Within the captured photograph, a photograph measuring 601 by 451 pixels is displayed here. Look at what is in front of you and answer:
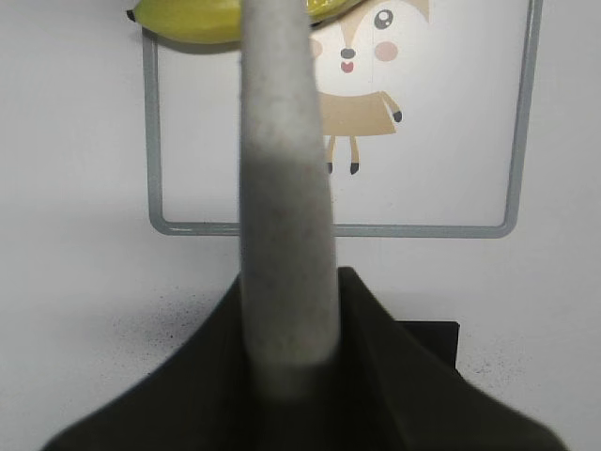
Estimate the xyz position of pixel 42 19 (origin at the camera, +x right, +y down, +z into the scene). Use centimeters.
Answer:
(-14.4, -10.5, 25.8)

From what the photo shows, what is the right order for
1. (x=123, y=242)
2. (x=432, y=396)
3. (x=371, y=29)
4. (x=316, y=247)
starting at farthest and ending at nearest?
(x=123, y=242)
(x=371, y=29)
(x=316, y=247)
(x=432, y=396)

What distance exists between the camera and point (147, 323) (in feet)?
0.97

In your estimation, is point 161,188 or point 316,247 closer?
point 316,247

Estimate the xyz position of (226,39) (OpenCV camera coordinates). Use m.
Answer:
(-0.040, -0.088, 0.243)

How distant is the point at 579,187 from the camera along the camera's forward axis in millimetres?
284

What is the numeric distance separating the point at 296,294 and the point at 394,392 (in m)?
0.03

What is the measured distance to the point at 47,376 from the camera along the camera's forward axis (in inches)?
11.74

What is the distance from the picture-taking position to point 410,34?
0.859 ft

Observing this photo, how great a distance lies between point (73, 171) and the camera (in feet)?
0.90

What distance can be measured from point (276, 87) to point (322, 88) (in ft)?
0.60

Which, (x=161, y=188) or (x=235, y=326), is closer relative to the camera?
(x=235, y=326)

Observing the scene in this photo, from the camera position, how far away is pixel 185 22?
23.0cm

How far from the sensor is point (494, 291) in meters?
0.30

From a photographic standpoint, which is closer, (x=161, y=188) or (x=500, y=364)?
(x=161, y=188)

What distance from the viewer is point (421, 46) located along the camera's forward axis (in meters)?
0.26

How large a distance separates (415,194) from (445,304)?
0.08 meters

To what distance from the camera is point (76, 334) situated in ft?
0.96

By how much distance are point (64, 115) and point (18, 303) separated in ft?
0.40

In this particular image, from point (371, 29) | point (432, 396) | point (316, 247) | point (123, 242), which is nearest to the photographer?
point (432, 396)

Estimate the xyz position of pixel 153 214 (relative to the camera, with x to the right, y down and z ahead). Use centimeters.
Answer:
(-8.9, 0.4, 27.7)

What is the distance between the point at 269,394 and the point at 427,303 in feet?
0.74
